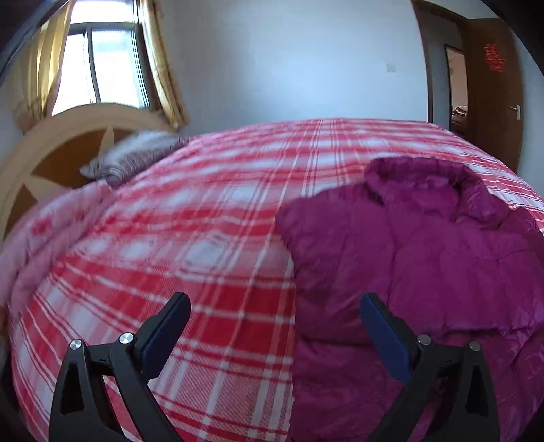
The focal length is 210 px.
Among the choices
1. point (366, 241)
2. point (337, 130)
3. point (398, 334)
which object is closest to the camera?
point (398, 334)

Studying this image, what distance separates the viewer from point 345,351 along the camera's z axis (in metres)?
0.12

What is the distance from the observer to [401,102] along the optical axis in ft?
4.88

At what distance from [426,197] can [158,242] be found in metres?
0.44

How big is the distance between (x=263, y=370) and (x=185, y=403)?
0.251 ft

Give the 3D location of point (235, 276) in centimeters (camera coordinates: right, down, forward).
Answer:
(-4.5, 4.8, 23.6)

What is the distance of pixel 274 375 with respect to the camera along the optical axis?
14.1 cm

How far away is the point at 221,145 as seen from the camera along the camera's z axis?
2.705 feet

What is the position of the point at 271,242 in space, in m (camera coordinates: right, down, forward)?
(-0.003, 0.011, 0.275)

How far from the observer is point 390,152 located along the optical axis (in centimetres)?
46.3

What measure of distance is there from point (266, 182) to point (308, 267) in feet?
0.90

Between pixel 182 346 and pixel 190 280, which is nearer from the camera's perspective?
pixel 182 346

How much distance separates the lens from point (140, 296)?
22.1 centimetres

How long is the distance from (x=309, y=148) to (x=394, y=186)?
0.37 metres

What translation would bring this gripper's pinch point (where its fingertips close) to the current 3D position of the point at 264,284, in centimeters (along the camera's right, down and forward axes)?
(-1.0, 1.9, 9.0)

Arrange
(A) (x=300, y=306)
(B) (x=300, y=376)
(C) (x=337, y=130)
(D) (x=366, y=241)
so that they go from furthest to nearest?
1. (C) (x=337, y=130)
2. (D) (x=366, y=241)
3. (A) (x=300, y=306)
4. (B) (x=300, y=376)

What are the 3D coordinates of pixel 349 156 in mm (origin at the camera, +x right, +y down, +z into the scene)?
(185, -191, 465)

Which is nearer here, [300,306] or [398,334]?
[398,334]

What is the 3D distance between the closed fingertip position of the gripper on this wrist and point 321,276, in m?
0.06

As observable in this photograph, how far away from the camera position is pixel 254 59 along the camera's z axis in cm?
145.5

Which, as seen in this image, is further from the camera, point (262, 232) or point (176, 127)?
point (176, 127)

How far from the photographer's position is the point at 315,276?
0.17 metres

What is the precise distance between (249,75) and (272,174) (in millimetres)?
1795

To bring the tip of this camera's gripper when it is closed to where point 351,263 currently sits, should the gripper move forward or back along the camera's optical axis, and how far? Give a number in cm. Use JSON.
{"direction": "forward", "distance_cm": 3.9}

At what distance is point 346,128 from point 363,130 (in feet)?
0.26

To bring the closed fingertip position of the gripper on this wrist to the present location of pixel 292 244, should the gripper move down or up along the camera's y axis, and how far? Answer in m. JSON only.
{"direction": "up", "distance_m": 0.024}

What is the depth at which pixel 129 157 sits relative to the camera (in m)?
0.76
